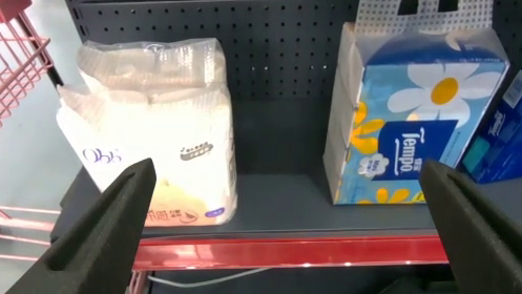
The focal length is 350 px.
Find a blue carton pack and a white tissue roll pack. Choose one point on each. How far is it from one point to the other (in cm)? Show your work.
Blue carton pack: at (418, 109), depth ≈ 33.8 cm
White tissue roll pack: at (157, 130), depth ≈ 32.4 cm
Gap across the image ≈ 25.2 cm
Depth gap = 33.8 - 32.4 = 1.4 cm
Total distance = √(gap across the image² + depth gap²) = √(25.2² + 1.4²) = 25.2 cm
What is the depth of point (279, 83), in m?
0.587
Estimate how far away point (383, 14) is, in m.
0.318
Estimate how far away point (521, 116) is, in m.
0.397
